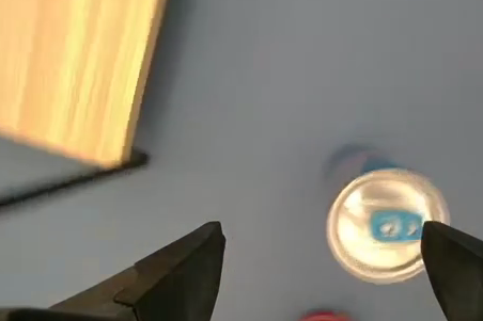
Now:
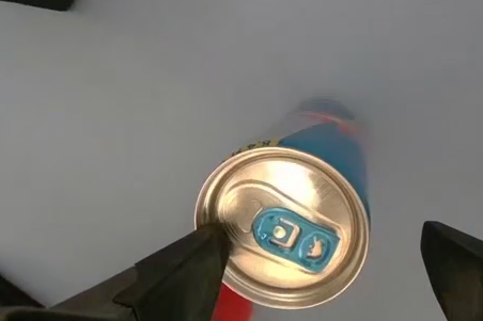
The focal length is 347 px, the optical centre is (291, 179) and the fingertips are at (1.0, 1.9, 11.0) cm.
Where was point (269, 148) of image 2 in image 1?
[350, 184]
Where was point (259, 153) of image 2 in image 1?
[346, 191]
